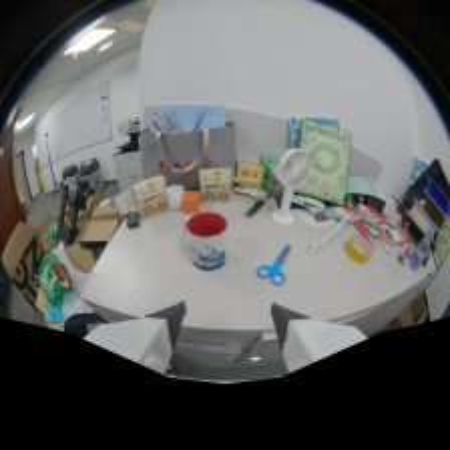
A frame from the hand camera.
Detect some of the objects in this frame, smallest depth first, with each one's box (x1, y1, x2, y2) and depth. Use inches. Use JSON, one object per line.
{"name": "blue scissors", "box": [257, 245, 291, 285], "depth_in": 13.7}
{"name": "yellow tape roll", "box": [348, 235, 374, 263], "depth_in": 14.1}
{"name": "white mug", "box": [183, 213, 227, 271], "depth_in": 15.4}
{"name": "white fan", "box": [271, 149, 309, 225], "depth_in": 15.7}
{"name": "beige box", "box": [131, 175, 169, 219], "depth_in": 18.7}
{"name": "orange box", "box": [183, 193, 199, 215], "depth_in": 19.8}
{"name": "gray shopping bag", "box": [141, 123, 235, 191], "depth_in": 20.4}
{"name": "white mug", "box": [167, 185, 185, 209], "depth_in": 20.5}
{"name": "beige box", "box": [199, 169, 231, 203], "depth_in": 21.0}
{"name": "yellow box", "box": [235, 163, 265, 187], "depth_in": 23.8}
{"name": "cardboard box", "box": [66, 249, 96, 273], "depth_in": 36.4}
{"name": "cardboard box", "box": [74, 219, 121, 245], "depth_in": 42.0}

